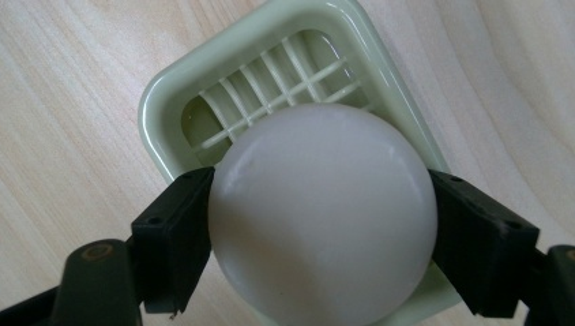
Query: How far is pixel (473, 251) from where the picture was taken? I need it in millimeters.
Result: 71 mm.
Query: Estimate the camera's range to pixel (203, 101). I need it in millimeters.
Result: 116 mm.
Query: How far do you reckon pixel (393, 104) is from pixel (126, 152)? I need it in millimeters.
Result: 115 mm.
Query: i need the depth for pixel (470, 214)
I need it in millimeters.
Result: 71 mm.
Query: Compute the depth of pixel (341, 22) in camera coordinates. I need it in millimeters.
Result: 91 mm.
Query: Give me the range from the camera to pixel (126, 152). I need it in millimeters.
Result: 135 mm.
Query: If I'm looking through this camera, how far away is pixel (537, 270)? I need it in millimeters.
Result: 63 mm.
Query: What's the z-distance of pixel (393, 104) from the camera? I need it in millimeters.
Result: 94 mm.
